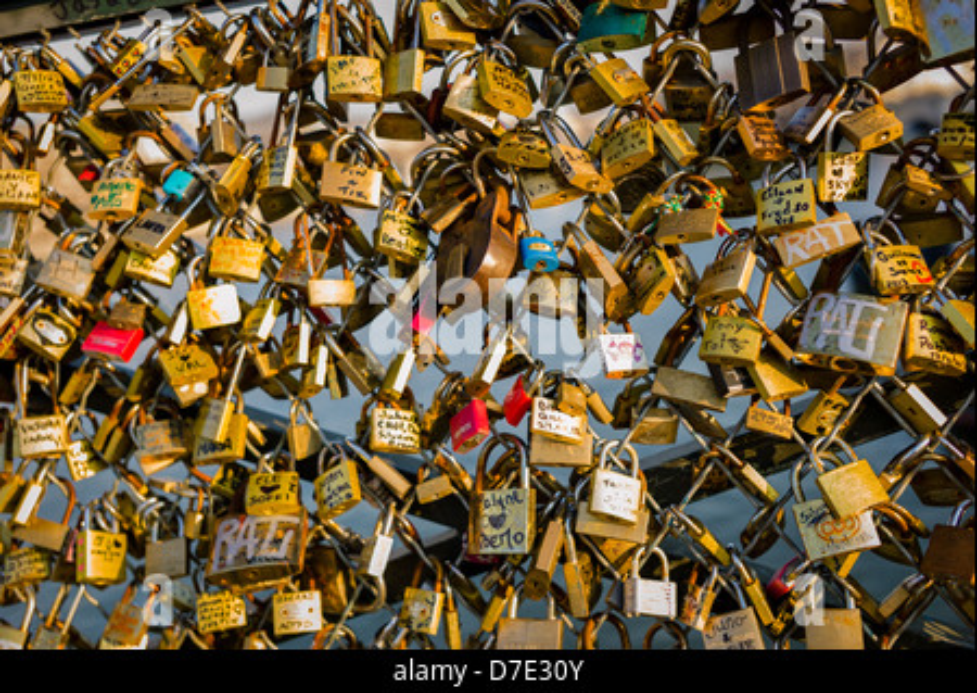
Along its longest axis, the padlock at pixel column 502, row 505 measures 7.8 cm.
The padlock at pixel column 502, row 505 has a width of 4.2 cm.
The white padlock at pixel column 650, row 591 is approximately 3.4 cm in width.
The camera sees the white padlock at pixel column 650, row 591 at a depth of 108.4 cm.
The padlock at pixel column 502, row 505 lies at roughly 112.2 cm from the camera.
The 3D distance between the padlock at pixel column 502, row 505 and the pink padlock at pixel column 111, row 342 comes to 34.8 cm.
